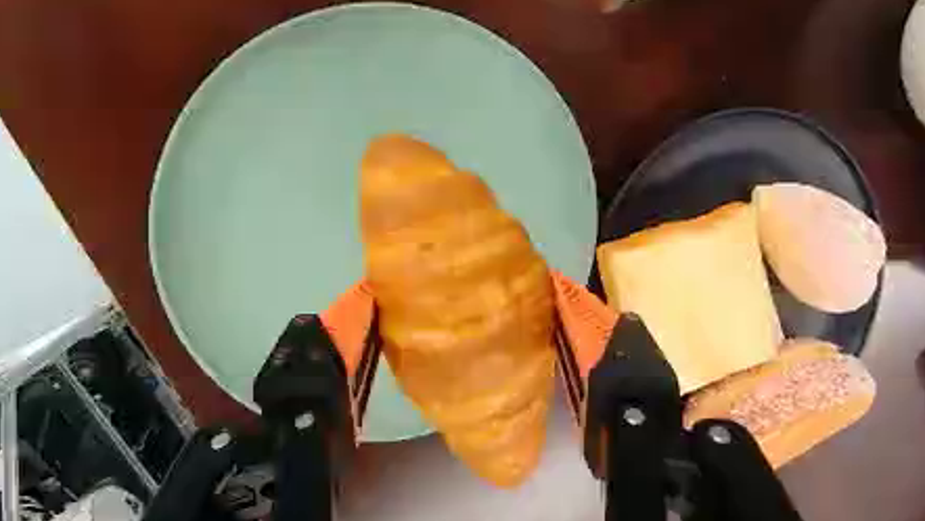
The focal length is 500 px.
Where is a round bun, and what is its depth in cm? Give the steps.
Position in the image: (821, 245)
Edge pixels: (756, 218), (879, 280)
Size in pixels = √((879 − 756)² + (280 − 218)²) = 138 px
Physical size ≈ 9.2 cm
Distance from the camera = focal length × physical size / size in pixels = 500 × 9.2 / 138 = 33.3 cm
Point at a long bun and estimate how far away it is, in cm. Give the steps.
Position in the image: (785, 396)
Edge pixels: (760, 367), (807, 453)
Size in pixels = √((807 − 760)² + (453 − 367)²) = 98 px
Physical size ≈ 6.9 cm
Distance from the camera = focal length × physical size / size in pixels = 500 × 6.9 / 98 = 35.2 cm
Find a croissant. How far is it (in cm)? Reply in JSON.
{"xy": [459, 304], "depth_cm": 16.0}
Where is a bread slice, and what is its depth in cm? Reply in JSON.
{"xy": [693, 300], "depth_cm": 32.5}
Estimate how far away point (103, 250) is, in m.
0.272
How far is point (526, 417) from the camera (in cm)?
17.6
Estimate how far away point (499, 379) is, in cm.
16.5
